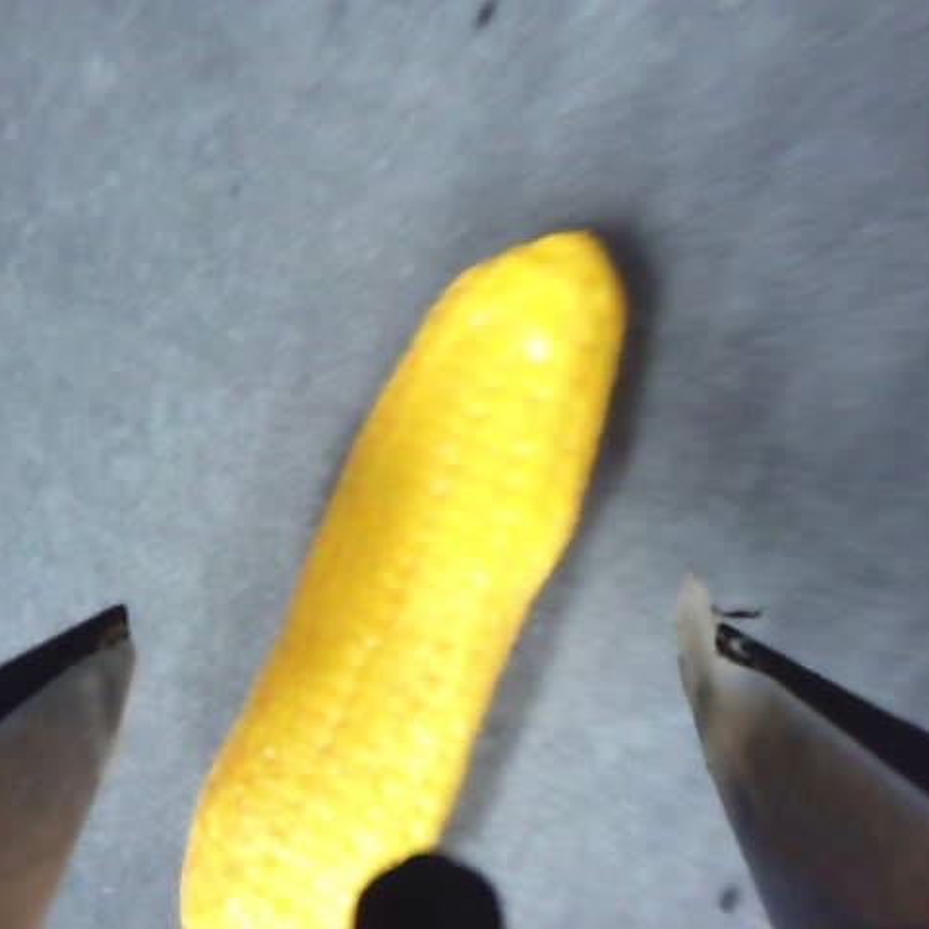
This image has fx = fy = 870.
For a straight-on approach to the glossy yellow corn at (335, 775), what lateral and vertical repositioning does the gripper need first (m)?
Roughly 0.012 metres left and 0.022 metres down.
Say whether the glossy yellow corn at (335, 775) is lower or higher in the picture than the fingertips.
In the picture, the glossy yellow corn at (335, 775) appears lower than the fingertips.
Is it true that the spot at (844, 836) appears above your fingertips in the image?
No.
